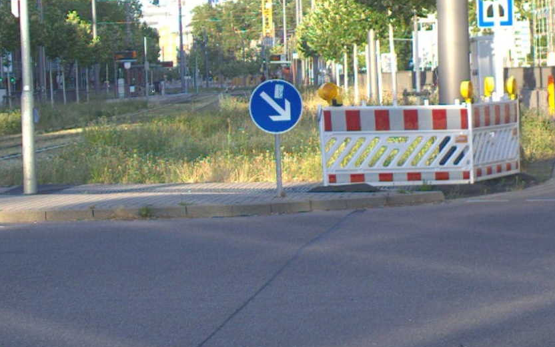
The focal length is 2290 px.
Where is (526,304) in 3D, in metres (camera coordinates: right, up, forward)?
(1.62, -0.84, 14.91)

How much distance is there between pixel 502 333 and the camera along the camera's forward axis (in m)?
13.3

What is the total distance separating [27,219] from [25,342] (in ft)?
34.2

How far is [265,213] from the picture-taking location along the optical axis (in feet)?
80.4

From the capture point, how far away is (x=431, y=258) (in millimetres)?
18428

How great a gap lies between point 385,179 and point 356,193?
1354 millimetres

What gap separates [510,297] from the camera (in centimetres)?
1542

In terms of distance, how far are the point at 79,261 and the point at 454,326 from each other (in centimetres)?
585

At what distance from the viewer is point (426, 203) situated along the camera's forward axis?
25692 millimetres

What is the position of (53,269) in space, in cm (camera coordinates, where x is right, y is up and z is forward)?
(-178, -76, 1813)

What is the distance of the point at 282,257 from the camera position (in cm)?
1898

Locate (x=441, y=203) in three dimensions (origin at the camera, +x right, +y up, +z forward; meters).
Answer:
(1.84, -0.34, 25.79)

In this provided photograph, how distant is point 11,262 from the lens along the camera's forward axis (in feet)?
61.9

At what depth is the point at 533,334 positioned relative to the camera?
1328 centimetres

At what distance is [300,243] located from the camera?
20.6m
